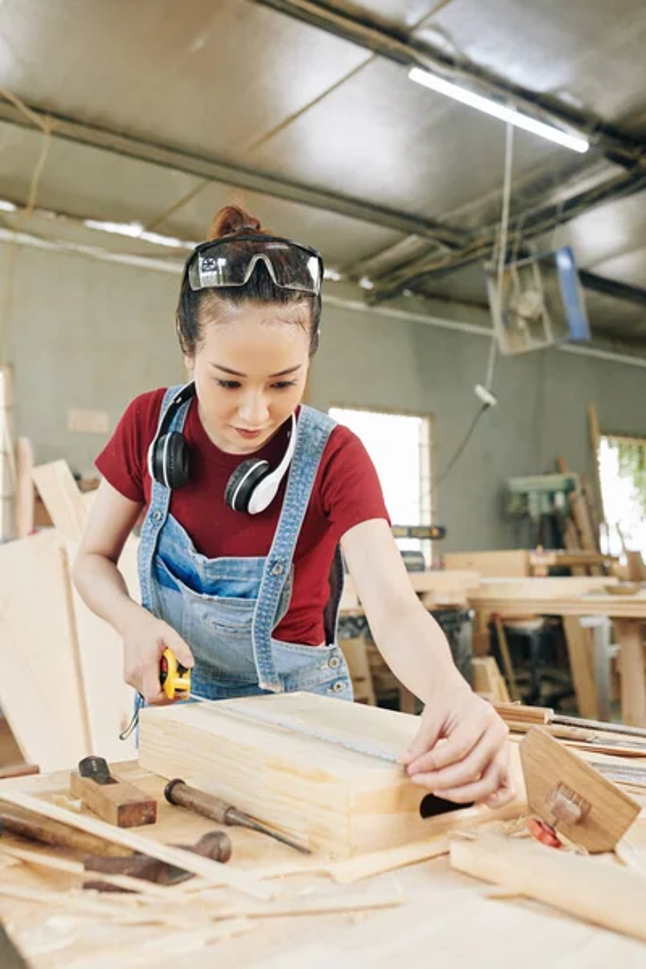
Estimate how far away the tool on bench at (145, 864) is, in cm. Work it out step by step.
Endpoints: (83, 883), (231, 851)
Real size ~ 14.9 cm
Size in pixels = sqrt((231 - 83)**2 + (883 - 851)**2) = 151 px
Focal length ~ 800 px
Distance = focal length * real size / size in pixels = 800 * 14.9 / 151 = 78.9 cm
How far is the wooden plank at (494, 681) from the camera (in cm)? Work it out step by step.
Endpoints: (480, 657), (496, 706)
Real size ~ 29.0 cm
Size in pixels = sqrt((496 - 480)**2 + (706 - 657)**2) = 52 px
Distance = focal length * real size / size in pixels = 800 * 29.0 / 52 = 446.2 cm
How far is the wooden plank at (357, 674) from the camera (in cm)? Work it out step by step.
Endpoints: (351, 637), (368, 705)
Real size ~ 39.4 cm
Size in pixels = sqrt((368 - 351)**2 + (705 - 637)**2) = 70 px
Distance = focal length * real size / size in pixels = 800 * 39.4 / 70 = 450.3 cm
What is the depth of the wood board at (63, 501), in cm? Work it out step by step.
Endpoints: (44, 464), (79, 540)
Real size ~ 38.2 cm
Size in pixels = sqrt((79 - 44)**2 + (540 - 464)**2) = 84 px
Distance = focal length * real size / size in pixels = 800 * 38.2 / 84 = 363.8 cm
